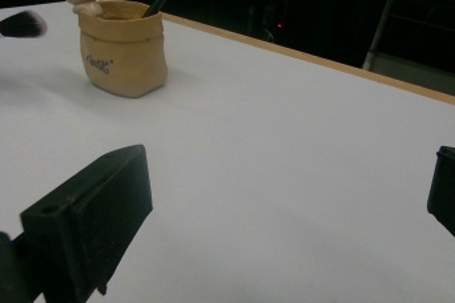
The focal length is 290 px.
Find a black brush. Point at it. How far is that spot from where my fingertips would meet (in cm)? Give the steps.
Where the fingertips would meet: pixel (285, 160), depth ≈ 11.2 cm
Black brush: pixel (25, 24), depth ≈ 25.5 cm
Ahead = object depth - fingertip depth = 25.5 - 11.2 = 14.3 cm
Right of the fingertips ≈ -21.9 cm
Down from the fingertips ≈ -11.2 cm
Distance = √(ahead² + right² + down²) = √(14.3² + (-21.9)² + (-11.2)²) = 28.5 cm
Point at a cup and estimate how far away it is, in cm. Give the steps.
Pixel: (121, 39)
Edge pixels: (81, 50), (162, 46)
Apparent span = √((162 - 81)² + (50 - 46)²) = 81 px
Real span ≈ 7.7 cm
Distance = focal length · real span / apparent span = 290 · 7.7 / 81 = 27.6 cm
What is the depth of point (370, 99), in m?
0.357
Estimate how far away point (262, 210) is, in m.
0.197
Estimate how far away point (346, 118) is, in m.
0.311
